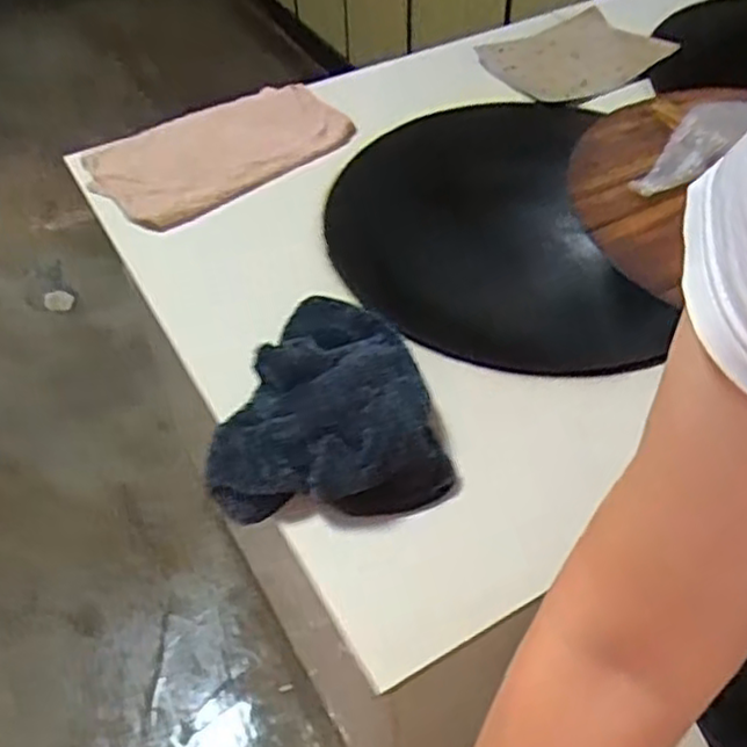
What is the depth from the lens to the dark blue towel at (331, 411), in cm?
72.0
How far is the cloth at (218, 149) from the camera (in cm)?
103.0
